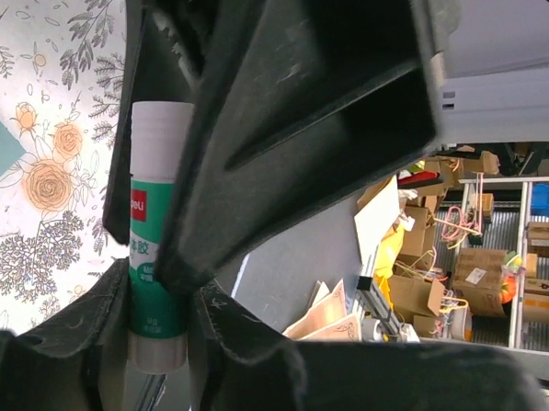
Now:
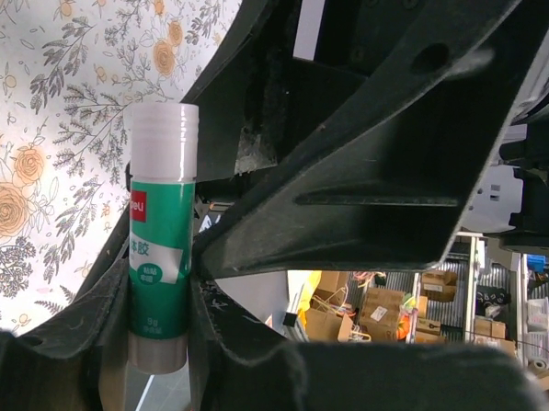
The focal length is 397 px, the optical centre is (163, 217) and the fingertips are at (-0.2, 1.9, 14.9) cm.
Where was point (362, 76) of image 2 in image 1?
out of view
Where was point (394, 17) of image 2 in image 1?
out of view
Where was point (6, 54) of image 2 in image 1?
[33, 34]
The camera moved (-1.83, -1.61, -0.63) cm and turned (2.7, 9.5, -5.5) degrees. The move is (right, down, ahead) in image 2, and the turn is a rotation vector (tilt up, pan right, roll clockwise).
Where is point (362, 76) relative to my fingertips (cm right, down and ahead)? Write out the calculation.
In image 1: out of view, so can't triangulate
Depth: about 14.3 cm
Right of the camera = (x - centre x) * depth / focal length = (362 - 163) * 14.3 / 397 = 7.2 cm
Down from the camera = (y - centre y) * depth / focal length = (76 - 217) * 14.3 / 397 = -5.1 cm
From the fingertips = (right, down, depth) - fingertips = (7.2, -5.1, 14.3) - (-0.2, 1.9, 14.9) = (7.4, -7.0, -0.6) cm
Would the fingertips close on that exact spot? no
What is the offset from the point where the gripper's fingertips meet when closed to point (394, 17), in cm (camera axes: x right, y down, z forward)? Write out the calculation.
In image 1: out of view, so can't triangulate
Depth: about 13.0 cm
Right of the camera = (x - centre x) * depth / focal length = (394 - 163) * 13.0 / 397 = 7.6 cm
Down from the camera = (y - centre y) * depth / focal length = (17 - 217) * 13.0 / 397 = -6.5 cm
From the fingertips = (right, down, depth) - fingertips = (7.6, -6.5, 13.0) - (-0.2, 1.9, 14.9) = (7.8, -8.4, -1.9) cm
Would the fingertips close on that exact spot? no
